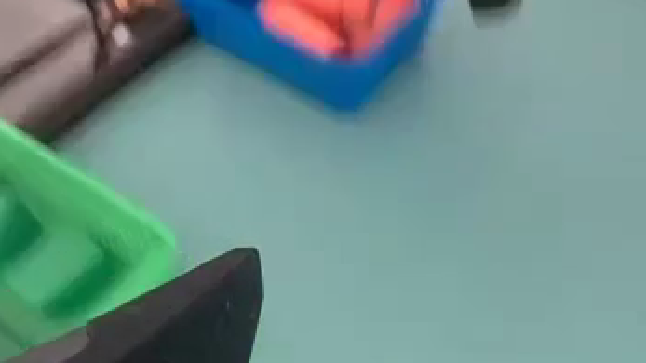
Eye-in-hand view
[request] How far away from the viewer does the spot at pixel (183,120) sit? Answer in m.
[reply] 0.397 metres
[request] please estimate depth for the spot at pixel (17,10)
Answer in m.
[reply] 1.888 metres
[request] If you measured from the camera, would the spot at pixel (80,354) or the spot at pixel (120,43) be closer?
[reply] the spot at pixel (80,354)
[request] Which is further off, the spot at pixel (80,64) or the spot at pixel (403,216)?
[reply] the spot at pixel (80,64)
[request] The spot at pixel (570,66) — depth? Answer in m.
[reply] 0.394 metres
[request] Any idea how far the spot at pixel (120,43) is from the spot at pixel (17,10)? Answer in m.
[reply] 1.693 metres
